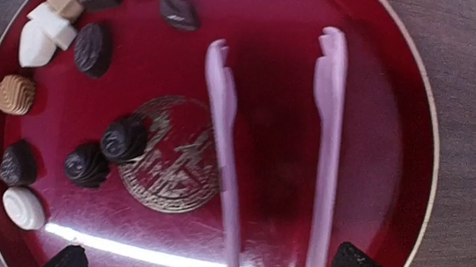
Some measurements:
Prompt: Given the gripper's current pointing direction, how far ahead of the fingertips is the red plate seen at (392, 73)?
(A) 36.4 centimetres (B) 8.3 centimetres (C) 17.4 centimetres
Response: (B)

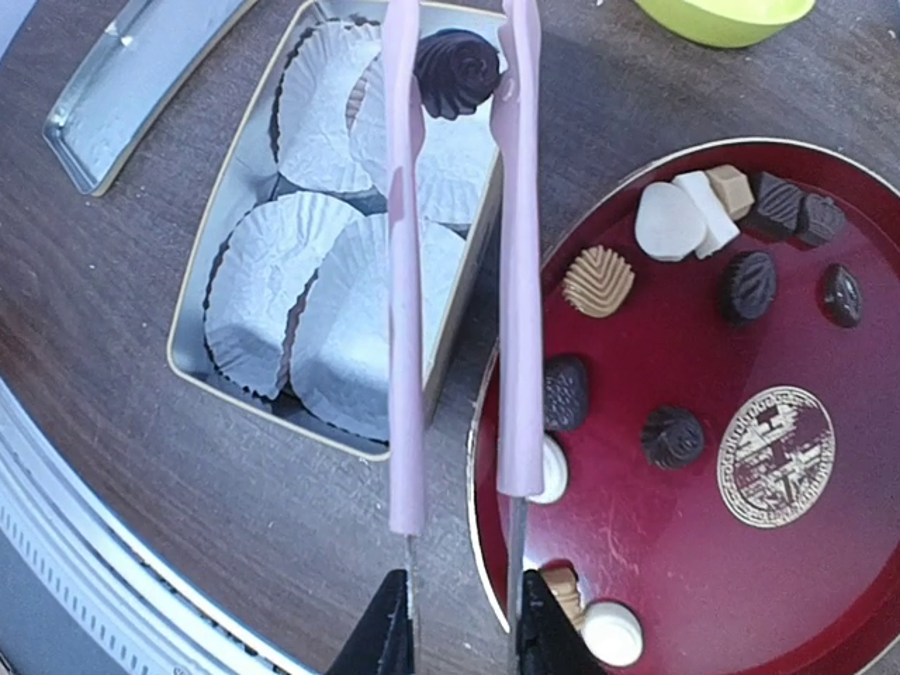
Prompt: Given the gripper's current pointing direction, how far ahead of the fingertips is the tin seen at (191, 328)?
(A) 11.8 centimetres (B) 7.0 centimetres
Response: (A)

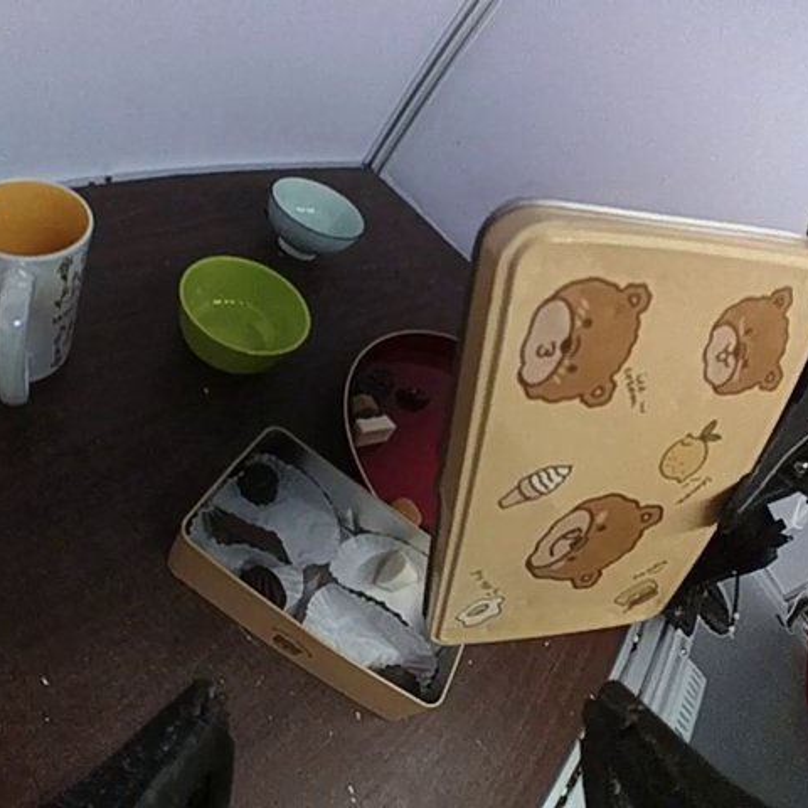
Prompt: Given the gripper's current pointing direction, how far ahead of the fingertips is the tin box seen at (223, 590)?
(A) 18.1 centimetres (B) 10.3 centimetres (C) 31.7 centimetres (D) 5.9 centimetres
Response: (A)

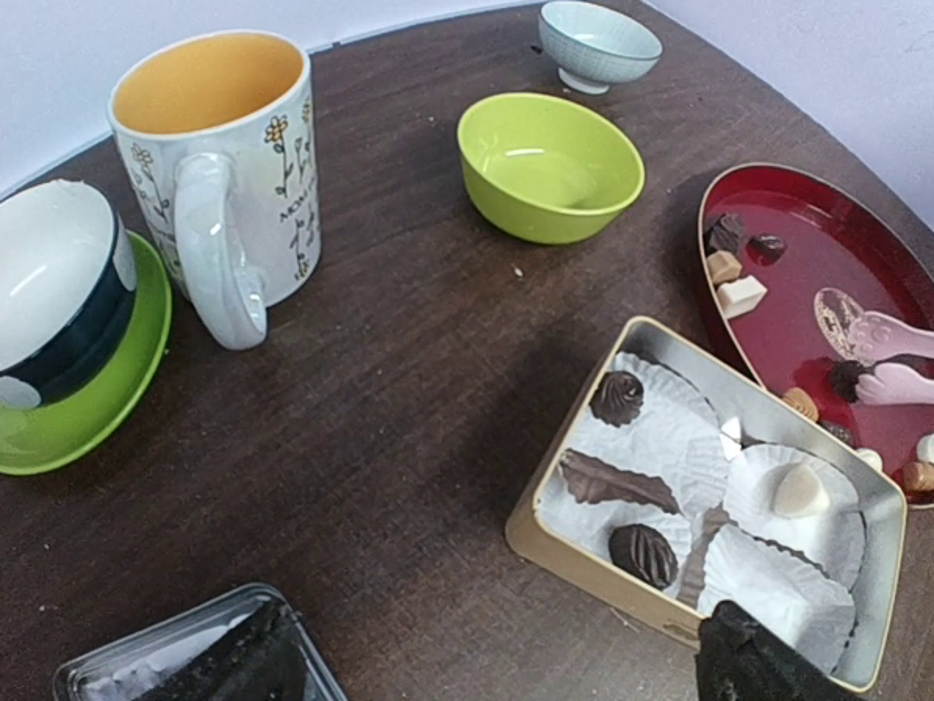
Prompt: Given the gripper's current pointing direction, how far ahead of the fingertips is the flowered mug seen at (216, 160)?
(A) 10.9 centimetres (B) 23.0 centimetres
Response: (A)

